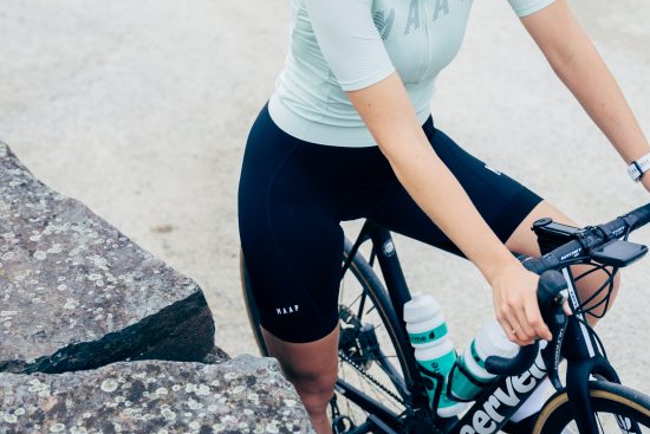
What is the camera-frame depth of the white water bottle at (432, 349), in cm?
337.3
